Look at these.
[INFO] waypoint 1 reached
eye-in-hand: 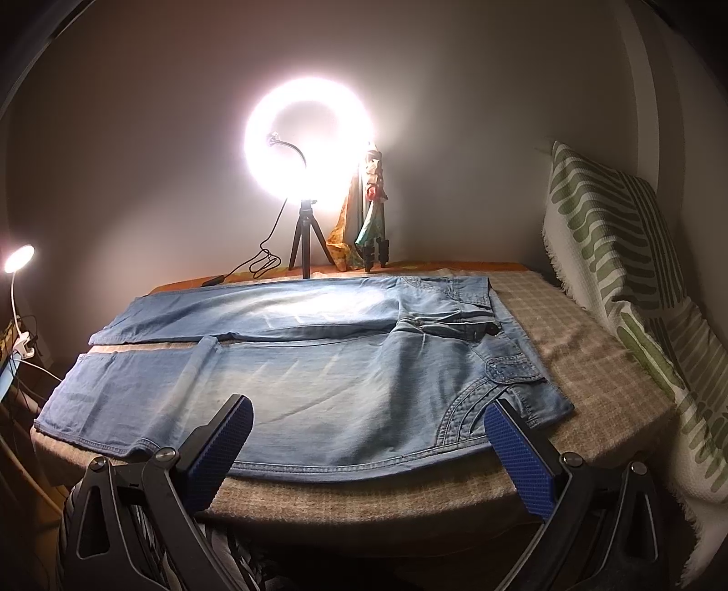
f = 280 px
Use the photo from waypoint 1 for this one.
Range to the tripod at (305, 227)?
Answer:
64.5 cm.
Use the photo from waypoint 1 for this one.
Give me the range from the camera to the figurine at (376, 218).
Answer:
64.7 cm.
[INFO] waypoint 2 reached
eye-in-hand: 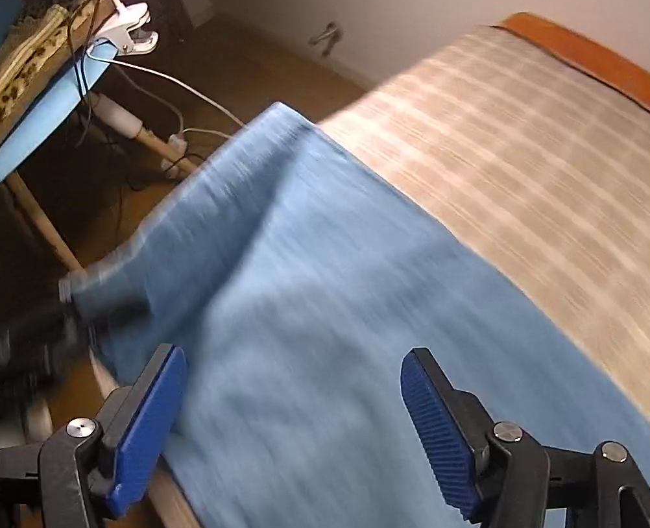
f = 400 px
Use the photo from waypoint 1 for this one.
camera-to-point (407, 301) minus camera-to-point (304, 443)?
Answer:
24.3 cm.
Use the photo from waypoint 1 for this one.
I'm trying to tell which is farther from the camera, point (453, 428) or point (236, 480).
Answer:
Point (453, 428).
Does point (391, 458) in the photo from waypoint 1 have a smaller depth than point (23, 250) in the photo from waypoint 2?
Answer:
Yes.
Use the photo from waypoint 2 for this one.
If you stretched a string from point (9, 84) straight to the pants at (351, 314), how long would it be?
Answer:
50.0 cm.
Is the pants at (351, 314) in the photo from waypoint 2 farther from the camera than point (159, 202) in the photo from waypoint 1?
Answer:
No.
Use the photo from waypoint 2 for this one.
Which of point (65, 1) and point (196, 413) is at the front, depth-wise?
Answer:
Point (196, 413).
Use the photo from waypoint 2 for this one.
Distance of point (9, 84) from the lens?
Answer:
35.4 cm.
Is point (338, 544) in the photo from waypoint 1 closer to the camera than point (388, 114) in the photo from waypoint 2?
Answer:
Yes.
